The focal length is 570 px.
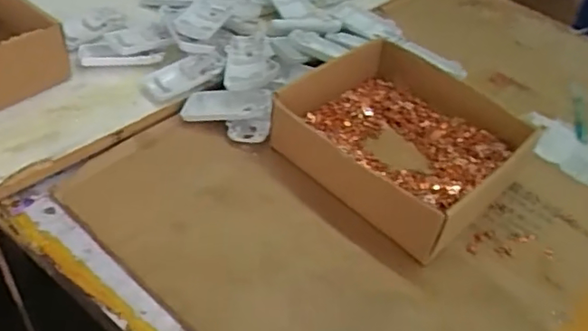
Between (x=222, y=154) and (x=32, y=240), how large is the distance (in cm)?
19.8

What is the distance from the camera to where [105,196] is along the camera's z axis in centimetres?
54.8

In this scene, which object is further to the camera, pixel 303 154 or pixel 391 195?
pixel 303 154

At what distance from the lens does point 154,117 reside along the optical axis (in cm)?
61.3

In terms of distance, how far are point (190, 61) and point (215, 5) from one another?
0.273ft

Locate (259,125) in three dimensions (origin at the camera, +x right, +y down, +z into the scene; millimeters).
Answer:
(-38, -44, 627)

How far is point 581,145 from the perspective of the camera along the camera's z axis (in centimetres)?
65.1

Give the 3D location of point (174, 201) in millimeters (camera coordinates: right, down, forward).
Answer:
(-115, 34, 548)

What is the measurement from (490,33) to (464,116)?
267 mm

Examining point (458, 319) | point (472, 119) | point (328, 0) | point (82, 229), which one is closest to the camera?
point (458, 319)

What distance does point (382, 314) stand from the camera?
479 mm

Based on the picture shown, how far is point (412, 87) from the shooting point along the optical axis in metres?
0.639

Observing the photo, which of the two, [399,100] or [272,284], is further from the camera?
[399,100]

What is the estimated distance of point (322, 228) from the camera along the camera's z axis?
1.753 ft

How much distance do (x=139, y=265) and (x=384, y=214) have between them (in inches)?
8.62

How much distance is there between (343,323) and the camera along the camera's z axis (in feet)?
1.543

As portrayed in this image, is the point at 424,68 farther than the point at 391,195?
Yes

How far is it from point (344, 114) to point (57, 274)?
0.327 meters

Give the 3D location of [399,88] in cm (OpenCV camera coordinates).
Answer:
(11.8, -8.7, 64.4)

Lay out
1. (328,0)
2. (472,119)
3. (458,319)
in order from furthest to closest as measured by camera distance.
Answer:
(328,0) > (472,119) > (458,319)

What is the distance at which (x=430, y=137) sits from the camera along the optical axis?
62.2 cm

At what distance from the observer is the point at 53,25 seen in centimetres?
58.1

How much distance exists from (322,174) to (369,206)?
5.8 cm
